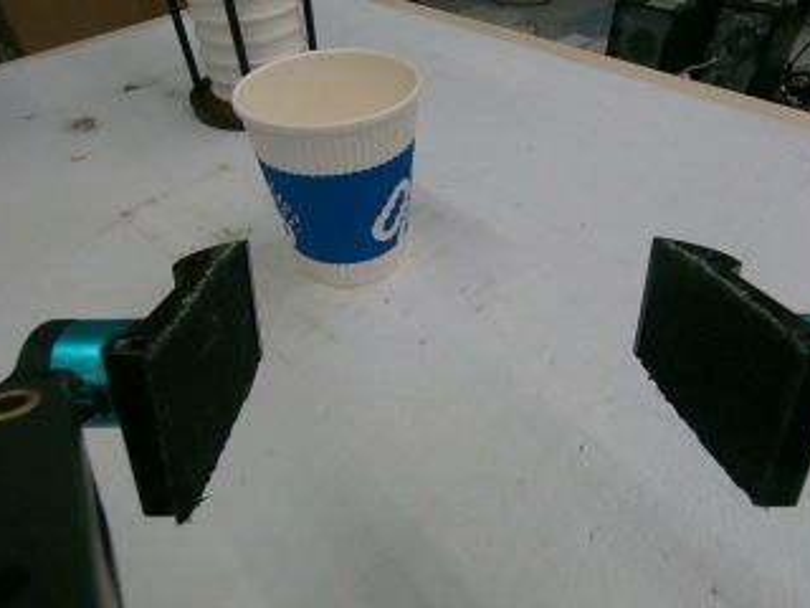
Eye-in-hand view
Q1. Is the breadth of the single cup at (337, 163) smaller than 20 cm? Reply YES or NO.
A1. YES

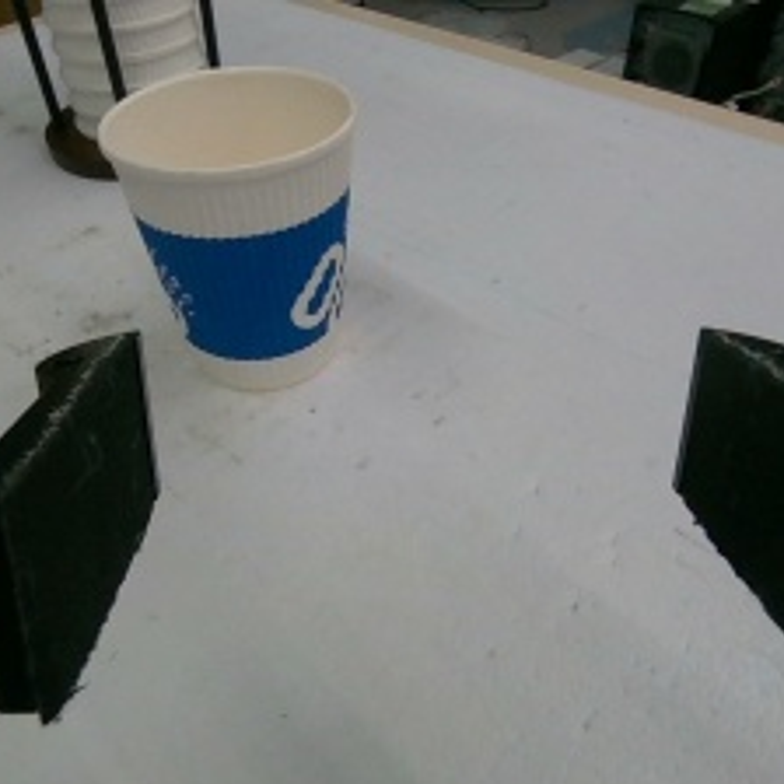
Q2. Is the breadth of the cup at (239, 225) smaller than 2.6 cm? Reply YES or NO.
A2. NO

